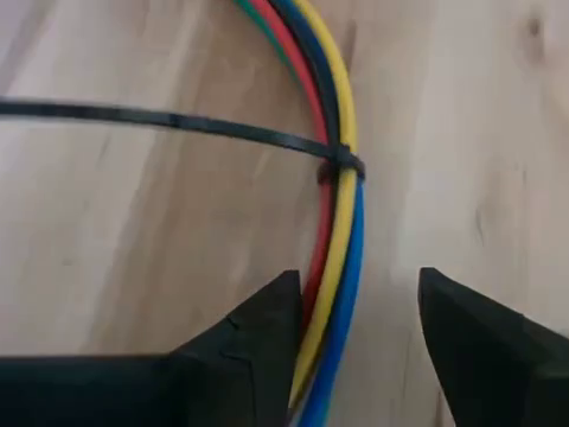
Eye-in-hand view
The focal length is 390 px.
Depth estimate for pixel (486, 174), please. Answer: 12.8 cm from the camera.
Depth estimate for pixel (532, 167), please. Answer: 12.8 cm from the camera.
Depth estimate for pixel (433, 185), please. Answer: 12.7 cm from the camera.
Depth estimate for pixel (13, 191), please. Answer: 11.6 cm from the camera.
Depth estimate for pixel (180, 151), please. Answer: 12.3 cm from the camera.
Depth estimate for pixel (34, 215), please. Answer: 11.4 cm from the camera.
